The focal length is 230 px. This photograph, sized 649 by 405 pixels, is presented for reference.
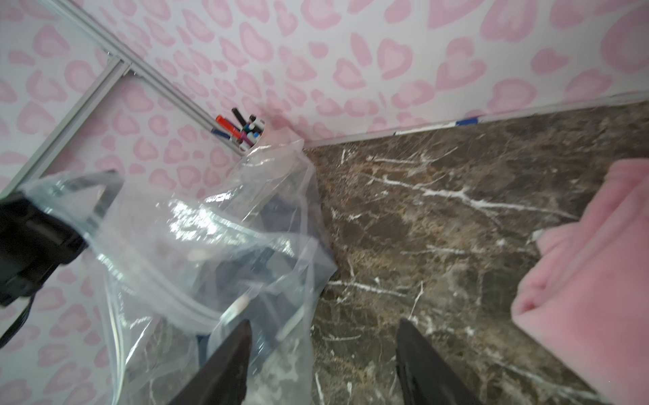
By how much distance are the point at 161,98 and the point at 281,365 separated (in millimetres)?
754

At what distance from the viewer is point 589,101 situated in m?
0.301

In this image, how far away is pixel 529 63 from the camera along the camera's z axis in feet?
0.986

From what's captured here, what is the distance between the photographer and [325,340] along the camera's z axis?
354mm

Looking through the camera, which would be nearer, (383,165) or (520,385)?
(520,385)

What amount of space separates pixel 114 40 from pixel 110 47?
0.021 metres

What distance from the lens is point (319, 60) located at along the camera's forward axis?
16.58 inches

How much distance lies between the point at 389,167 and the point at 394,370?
0.983 feet

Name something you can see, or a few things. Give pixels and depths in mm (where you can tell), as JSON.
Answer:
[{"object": "pink fleece blanket", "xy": [590, 280], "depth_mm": 185}, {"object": "bag", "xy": [196, 252]}]

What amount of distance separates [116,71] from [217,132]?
0.331 metres

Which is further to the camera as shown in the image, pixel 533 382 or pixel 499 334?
pixel 499 334

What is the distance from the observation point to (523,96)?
338 mm

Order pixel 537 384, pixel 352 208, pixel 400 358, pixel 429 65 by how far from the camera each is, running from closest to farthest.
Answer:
pixel 400 358 → pixel 537 384 → pixel 429 65 → pixel 352 208

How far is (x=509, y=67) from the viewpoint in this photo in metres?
0.313

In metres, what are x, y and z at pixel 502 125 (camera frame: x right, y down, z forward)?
(0.273, -0.110, 0.342)

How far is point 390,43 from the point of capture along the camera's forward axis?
1.140ft

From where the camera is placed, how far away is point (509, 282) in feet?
0.852

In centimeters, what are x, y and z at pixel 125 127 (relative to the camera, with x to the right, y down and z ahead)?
(-54.7, -19.6, 63.1)
